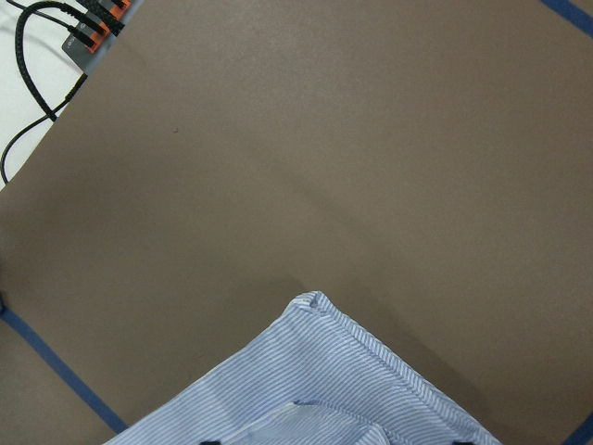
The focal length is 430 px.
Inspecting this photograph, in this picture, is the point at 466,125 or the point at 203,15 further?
the point at 203,15

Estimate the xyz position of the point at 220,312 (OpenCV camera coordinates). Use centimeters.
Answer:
(-5.3, 6.3, 29.2)

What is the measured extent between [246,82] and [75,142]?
0.134 m

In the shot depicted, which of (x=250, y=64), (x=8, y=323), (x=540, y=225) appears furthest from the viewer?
(x=8, y=323)

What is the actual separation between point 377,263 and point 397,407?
0.089m

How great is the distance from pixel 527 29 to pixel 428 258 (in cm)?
15.6

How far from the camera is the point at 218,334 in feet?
0.958

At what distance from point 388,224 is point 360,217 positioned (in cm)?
1.8

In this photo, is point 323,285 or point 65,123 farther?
point 65,123

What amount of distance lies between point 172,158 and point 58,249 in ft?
0.357

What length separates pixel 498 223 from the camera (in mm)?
267

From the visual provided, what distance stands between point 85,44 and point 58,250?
184 millimetres

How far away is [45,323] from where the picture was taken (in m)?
0.313

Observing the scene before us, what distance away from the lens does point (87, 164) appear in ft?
1.019

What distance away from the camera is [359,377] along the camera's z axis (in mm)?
269

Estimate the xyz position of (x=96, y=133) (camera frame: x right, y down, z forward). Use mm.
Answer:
(-145, -64, 310)

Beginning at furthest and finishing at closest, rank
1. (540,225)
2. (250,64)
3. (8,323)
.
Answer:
(8,323) > (250,64) > (540,225)

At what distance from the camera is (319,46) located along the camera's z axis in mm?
287

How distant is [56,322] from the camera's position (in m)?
0.311

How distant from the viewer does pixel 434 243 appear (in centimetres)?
27.2

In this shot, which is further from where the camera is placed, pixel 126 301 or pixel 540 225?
pixel 126 301

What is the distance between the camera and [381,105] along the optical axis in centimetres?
28.0

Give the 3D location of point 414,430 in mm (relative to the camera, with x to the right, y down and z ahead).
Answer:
(72, 128, 262)
